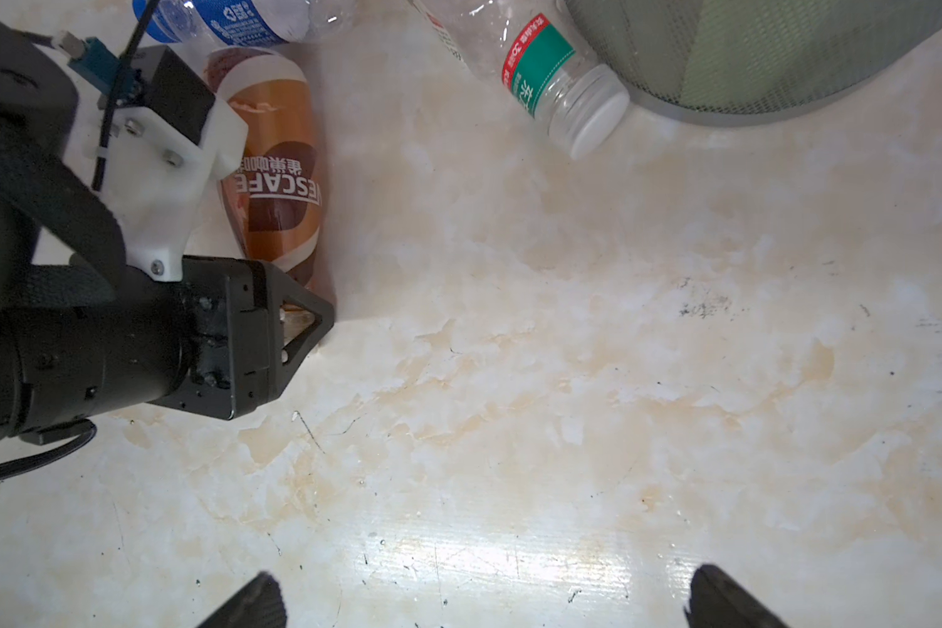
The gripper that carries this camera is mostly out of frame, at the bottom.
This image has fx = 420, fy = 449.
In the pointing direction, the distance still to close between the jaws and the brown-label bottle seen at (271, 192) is 0.194 m.
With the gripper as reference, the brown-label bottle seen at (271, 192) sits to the left.
